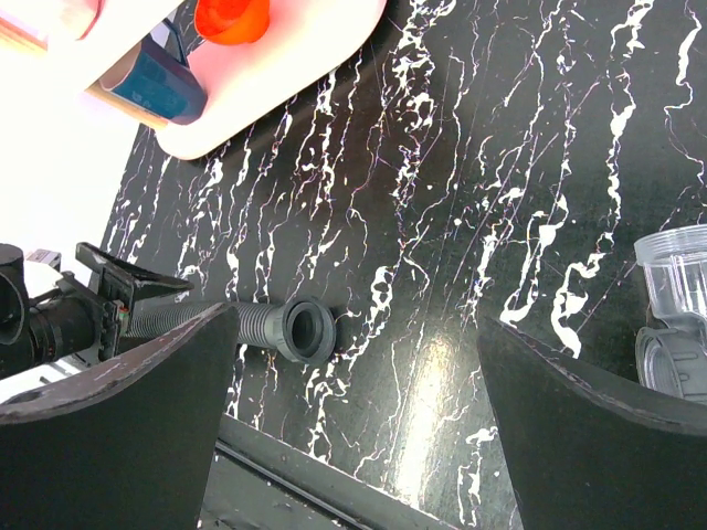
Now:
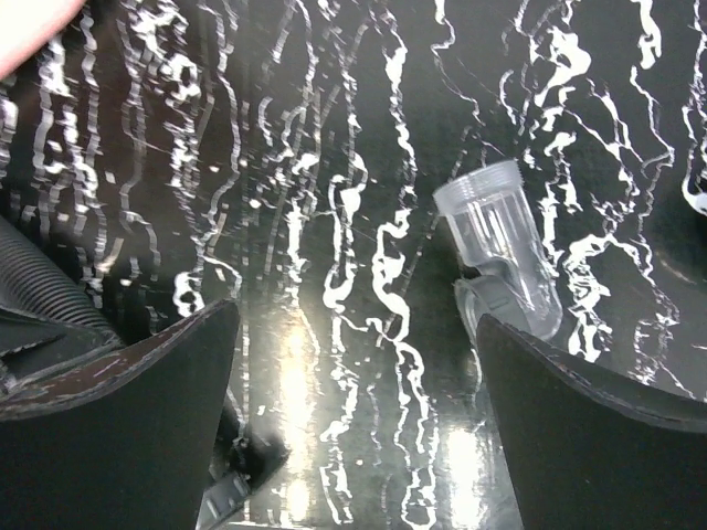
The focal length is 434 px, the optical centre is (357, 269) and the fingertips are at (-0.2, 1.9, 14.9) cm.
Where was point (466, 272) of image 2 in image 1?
[651, 324]
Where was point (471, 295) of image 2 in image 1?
[654, 344]
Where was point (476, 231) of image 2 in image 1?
[673, 285]
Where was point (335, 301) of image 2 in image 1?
[509, 321]
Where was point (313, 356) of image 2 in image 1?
[477, 364]
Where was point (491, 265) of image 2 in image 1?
[682, 320]
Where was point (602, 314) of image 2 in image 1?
out of view
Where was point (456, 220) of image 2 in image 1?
[653, 272]
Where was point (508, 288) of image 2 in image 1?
[698, 346]
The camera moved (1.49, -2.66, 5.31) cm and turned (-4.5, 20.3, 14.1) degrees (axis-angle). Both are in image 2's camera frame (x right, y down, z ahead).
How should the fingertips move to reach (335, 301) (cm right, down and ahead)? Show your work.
Match in image 1: (509, 321)
Lens distortion: small
Corrected for the turn = (509, 321) rotated by (4.5, -20.3, -14.1) degrees = (354, 267)
Parallax in y = 267 - 301 = -34 px
Pixels from centre = 267 - 269 = -2 px
Depth = (focal length * move down - pixels from centre * move ahead) / parallax = (434 * (-2.66) - (-2) * 5.31) / (-34) = (-1154.44 - (-10.62)) / (-34) = -1143.82 / (-34) = 33.6 cm
Right of the camera = (x - centre x) * depth / focal length = (335 - 357) * 33.6 / 434 = -1.7 cm
Down from the camera = (y - centre y) * depth / focal length = (301 - 269) * 33.6 / 434 = 2.5 cm
From the fingertips = (right, down, depth) - fingertips = (-1.7, 2.5, 33.6) - (-0.2, 1.9, 14.9) = (-1.5, 0.6, 18.7) cm
Between the fingers? no
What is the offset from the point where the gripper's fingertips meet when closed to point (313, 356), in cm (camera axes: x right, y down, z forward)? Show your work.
Match in image 1: (477, 364)
Lens distortion: small
Corrected for the turn = (477, 364) rotated by (4.5, -20.3, -14.1) degrees = (335, 314)
Parallax in y = 314 - 356 = -42 px
Pixels from centre = 314 - 269 = 45 px
Depth = (focal length * move down - pixels from centre * move ahead) / parallax = (434 * (-2.66) - 45 * 5.31) / (-42) = (-1154.44 - 238.95) / (-42) = -1393.39 / (-42) = 33.2 cm
Right of the camera = (x - centre x) * depth / focal length = (313 - 357) * 33.2 / 434 = -3.4 cm
Down from the camera = (y - centre y) * depth / focal length = (356 - 269) * 33.2 / 434 = 6.7 cm
From the fingertips = (right, down, depth) - fingertips = (-3.4, 6.7, 33.2) - (-0.2, 1.9, 14.9) = (-3.2, 4.8, 18.3) cm
Between the fingers? no
